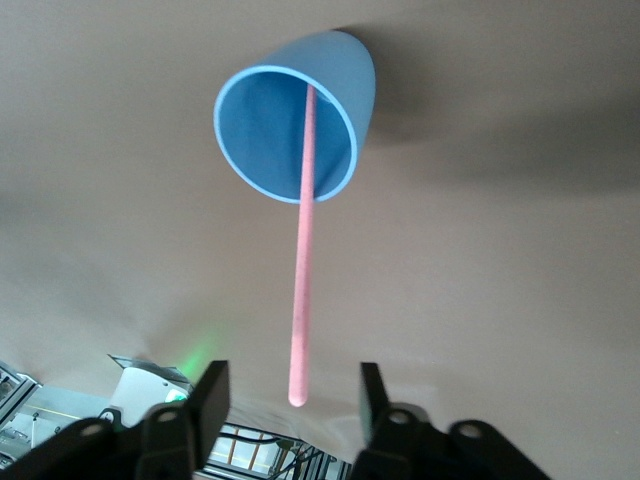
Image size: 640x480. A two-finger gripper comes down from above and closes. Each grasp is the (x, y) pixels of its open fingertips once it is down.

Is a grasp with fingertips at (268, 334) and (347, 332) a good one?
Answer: Yes

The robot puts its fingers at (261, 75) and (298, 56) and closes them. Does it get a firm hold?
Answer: No

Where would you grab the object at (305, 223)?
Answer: [[268, 280], [327, 363]]

